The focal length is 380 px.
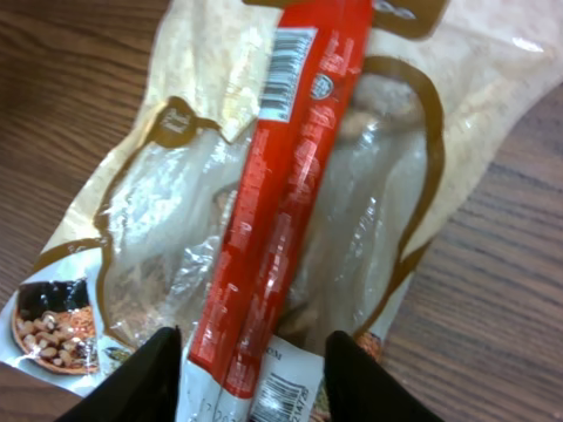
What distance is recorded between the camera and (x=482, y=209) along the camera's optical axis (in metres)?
0.140

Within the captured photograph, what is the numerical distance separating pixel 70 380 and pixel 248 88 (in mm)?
132

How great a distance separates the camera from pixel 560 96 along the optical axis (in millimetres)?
137

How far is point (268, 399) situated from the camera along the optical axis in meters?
0.123

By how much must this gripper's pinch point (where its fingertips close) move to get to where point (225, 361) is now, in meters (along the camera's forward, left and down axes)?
(0.026, 0.011, 0.014)

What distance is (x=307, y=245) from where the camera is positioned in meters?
0.129

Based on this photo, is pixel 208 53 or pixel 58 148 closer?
pixel 208 53

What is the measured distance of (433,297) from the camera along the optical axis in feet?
0.464

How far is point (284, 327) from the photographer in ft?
0.419

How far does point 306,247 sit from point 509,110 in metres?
0.083

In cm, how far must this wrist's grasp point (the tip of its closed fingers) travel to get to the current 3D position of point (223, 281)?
3.3

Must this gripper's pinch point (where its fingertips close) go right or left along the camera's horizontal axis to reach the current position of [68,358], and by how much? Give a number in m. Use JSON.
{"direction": "left", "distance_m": 0.076}

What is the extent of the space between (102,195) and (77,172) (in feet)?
0.124

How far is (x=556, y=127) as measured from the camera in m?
0.136

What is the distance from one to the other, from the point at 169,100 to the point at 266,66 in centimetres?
4.9

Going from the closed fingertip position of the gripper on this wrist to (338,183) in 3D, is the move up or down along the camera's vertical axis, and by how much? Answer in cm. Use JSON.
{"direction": "up", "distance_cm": 4.4}

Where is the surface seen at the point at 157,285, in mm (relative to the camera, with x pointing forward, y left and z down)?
(139, 46, 28)

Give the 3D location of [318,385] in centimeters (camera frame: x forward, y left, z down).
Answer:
(12.4, -1.2, 5.6)

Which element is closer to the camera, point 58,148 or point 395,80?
point 395,80

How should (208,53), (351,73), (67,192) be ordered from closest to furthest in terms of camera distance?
(351,73) → (208,53) → (67,192)

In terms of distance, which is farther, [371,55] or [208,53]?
[208,53]

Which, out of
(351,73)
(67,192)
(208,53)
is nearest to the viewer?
(351,73)

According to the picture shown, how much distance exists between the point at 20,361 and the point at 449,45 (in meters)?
0.188

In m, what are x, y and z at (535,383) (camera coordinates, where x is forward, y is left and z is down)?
(0.133, -0.085, 0.058)

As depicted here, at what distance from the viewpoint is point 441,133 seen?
0.420 feet

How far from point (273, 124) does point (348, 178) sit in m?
0.031

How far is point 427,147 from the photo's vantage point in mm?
129
